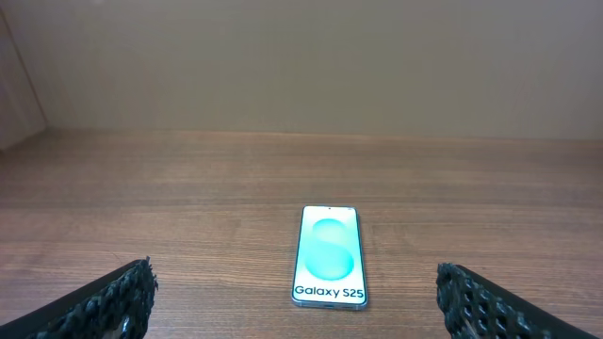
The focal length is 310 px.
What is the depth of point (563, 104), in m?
0.580
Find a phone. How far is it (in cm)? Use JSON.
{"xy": [330, 282], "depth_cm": 29.5}
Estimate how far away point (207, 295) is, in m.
0.288
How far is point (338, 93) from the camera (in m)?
0.584
